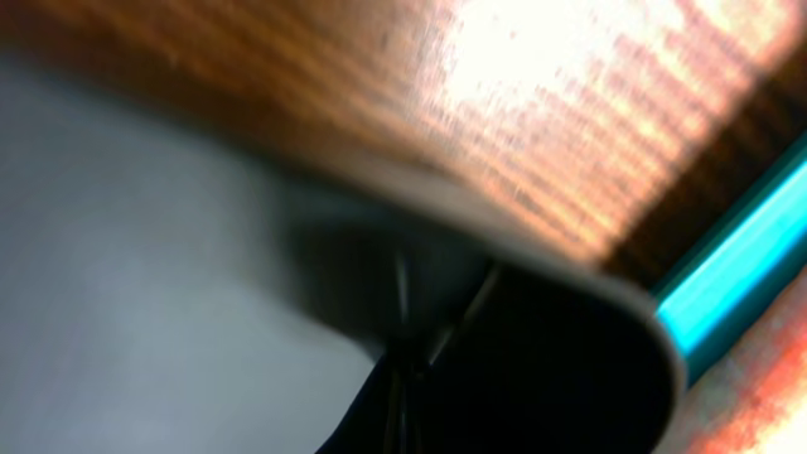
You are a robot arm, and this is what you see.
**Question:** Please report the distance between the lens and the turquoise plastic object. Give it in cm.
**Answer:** approximately 9.1 cm

